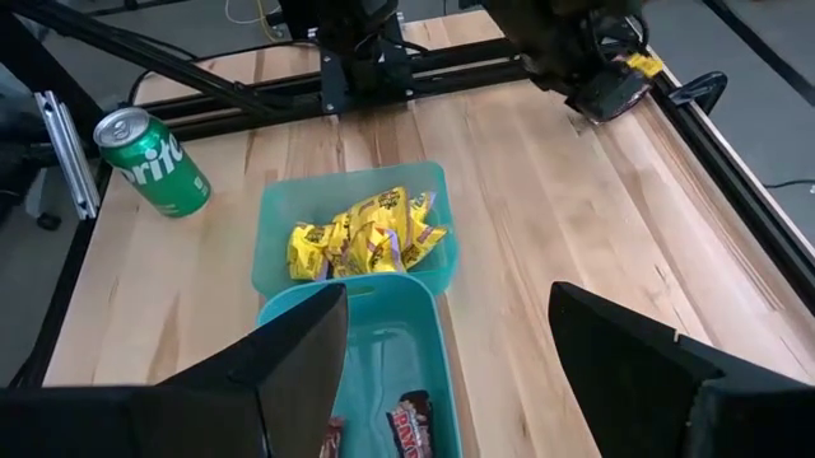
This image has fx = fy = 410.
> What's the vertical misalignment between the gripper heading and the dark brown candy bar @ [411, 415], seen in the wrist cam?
down: 20.8 cm
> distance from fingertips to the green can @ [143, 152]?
roughly 42.3 cm
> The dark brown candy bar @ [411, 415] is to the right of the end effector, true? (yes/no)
no
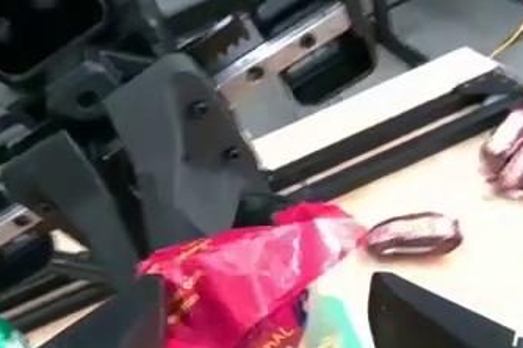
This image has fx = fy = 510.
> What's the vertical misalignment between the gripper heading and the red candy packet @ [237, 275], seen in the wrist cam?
up: 0.9 cm
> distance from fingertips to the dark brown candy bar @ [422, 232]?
roughly 40.3 cm
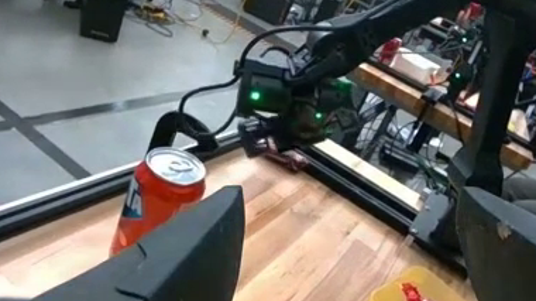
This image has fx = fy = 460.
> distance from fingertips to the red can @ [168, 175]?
roughly 32.3 cm
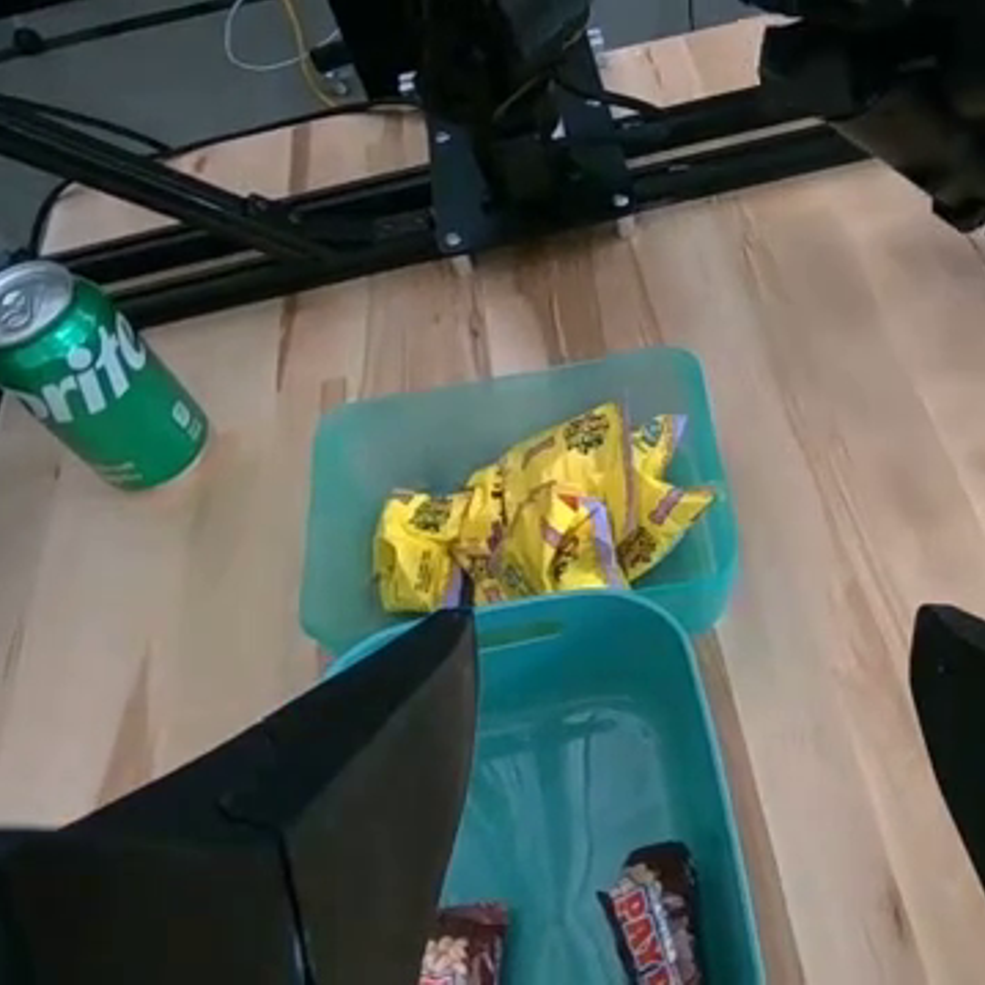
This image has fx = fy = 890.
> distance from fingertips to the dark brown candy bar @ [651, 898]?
roughly 26.7 cm
